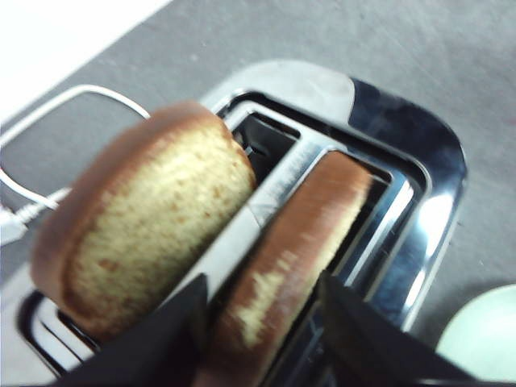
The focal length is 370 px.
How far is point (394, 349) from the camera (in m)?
0.075
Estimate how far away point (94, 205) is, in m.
0.130
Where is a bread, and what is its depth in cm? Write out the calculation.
Pixel: (140, 215)
Endpoints: (62, 309), (220, 119)
Apparent size = sqrt((220 - 62)^2 + (309 - 119)^2) = 247 px
True size: about 10.0 cm
Distance from the camera = focal length * true size / apparent size = 370 * 10.0 / 247 = 15.0 cm
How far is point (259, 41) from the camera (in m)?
0.538
